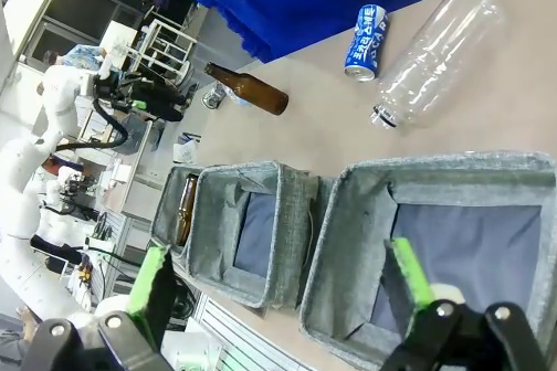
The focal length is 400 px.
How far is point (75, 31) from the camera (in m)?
5.425
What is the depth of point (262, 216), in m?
0.758
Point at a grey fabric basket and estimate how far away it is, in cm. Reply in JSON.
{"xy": [224, 187], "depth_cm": 82.0}
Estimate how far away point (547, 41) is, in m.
0.384
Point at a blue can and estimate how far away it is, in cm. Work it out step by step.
Pixel: (372, 21)
Edge pixels: (354, 39), (380, 46)
Span in the image = sqrt((380 - 354)**2 + (46 - 39)**2) = 27 px
True span ~ 4.4 cm
Distance from the camera = focal length * true span / span in the image = 400 * 4.4 / 27 = 65.2 cm
